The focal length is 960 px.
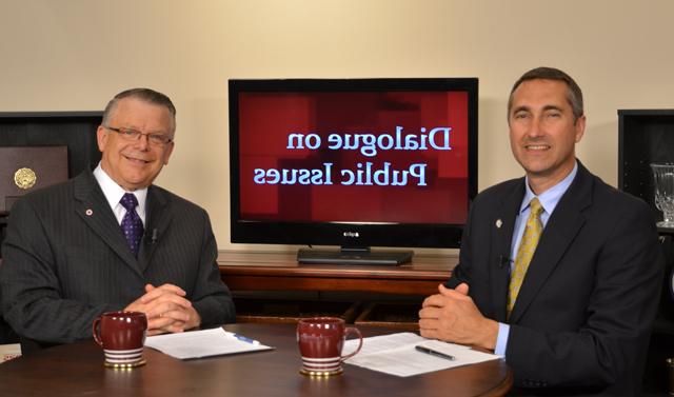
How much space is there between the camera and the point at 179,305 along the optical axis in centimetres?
258

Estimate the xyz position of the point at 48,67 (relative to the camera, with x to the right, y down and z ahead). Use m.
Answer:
(-1.38, -0.62, 4.61)

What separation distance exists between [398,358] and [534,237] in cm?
70

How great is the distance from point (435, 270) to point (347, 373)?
177 centimetres

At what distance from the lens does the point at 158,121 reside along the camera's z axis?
315cm

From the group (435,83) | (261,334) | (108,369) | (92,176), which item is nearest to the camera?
(108,369)

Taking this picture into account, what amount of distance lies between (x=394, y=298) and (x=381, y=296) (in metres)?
0.06

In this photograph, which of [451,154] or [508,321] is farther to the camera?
[451,154]

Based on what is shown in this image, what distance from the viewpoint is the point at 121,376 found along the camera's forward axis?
203cm

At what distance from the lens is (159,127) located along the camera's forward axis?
10.3 ft

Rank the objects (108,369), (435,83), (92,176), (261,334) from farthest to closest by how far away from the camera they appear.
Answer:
(435,83)
(92,176)
(261,334)
(108,369)

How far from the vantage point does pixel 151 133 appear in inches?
123

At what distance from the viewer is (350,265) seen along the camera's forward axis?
156 inches

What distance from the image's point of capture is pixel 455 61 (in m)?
4.22

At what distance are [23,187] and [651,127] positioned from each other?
8.89ft

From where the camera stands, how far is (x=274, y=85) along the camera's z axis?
4094mm

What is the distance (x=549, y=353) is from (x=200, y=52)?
8.59 feet

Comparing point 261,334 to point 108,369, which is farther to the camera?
point 261,334

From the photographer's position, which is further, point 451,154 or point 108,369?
point 451,154

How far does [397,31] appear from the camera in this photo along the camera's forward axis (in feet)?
14.0

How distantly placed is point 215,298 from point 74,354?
816 mm

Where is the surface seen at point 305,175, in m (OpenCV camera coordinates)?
(-0.13, -0.10, 4.12)

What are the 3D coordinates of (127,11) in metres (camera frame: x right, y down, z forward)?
(-0.98, -0.88, 4.54)
